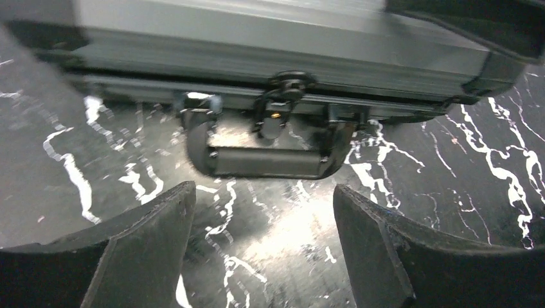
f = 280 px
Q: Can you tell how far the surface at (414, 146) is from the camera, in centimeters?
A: Maybe 28.4 cm.
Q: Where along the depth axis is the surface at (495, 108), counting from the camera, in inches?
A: 12.2 in.
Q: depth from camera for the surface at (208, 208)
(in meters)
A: Roughly 0.239 m from the viewpoint.
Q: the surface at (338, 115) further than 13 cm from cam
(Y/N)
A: Y.
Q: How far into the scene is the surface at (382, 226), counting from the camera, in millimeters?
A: About 88 mm from the camera.
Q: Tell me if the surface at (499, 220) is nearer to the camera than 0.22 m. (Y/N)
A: N.
